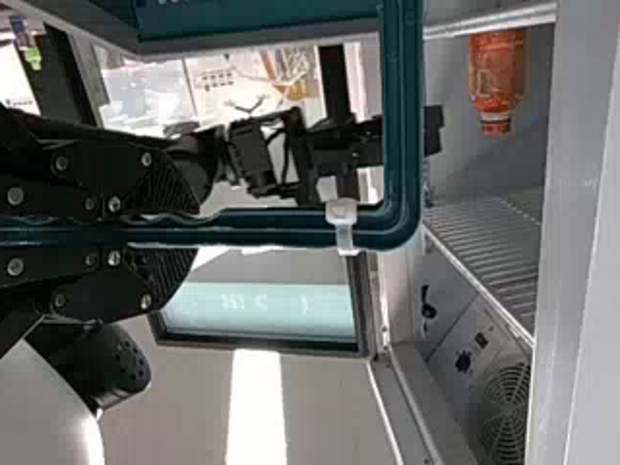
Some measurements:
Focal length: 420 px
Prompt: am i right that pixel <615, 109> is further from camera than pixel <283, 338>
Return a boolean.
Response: false

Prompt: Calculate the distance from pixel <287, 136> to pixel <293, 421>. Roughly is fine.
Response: roughly 1.77 m

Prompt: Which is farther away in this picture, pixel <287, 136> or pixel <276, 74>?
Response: pixel <276, 74>

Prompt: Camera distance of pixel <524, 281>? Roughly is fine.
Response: roughly 0.47 m

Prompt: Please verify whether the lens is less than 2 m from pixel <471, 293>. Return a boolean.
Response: true

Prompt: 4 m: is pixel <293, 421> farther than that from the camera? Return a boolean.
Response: false

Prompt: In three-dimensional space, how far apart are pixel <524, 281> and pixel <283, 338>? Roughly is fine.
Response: roughly 0.59 m

